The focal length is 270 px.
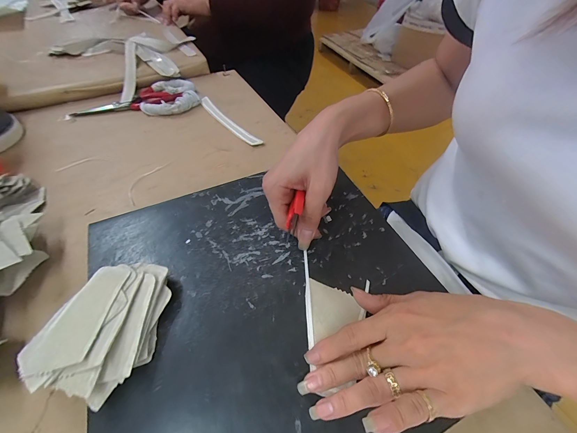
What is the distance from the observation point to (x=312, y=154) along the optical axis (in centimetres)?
25.2

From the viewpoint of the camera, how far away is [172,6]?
68.1 cm

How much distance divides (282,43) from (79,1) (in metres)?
0.641

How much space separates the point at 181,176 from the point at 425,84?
13.12 inches

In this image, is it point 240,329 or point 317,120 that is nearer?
point 240,329

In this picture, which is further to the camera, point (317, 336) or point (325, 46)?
point (325, 46)

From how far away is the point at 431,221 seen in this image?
30.4cm

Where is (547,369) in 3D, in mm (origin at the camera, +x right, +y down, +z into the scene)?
(153, 90, 161)

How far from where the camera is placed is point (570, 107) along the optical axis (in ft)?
0.488

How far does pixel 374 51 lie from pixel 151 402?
2449mm

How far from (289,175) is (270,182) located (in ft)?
0.067

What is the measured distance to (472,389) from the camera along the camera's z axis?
6.47 inches

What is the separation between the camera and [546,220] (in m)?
0.178

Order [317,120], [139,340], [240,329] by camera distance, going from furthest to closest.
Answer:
[317,120] → [240,329] → [139,340]

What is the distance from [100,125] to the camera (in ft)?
1.530

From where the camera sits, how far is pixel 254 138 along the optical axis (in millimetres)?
434

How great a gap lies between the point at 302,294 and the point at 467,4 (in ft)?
0.938

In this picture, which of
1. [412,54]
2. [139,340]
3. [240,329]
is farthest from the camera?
[412,54]

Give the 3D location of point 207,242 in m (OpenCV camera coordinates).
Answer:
(-0.086, 0.027, 0.289)

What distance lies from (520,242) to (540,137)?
8.6cm

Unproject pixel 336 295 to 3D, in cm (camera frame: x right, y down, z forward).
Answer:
(4.4, 7.4, 25.4)

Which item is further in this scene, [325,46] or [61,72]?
[325,46]

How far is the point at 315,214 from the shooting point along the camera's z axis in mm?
260
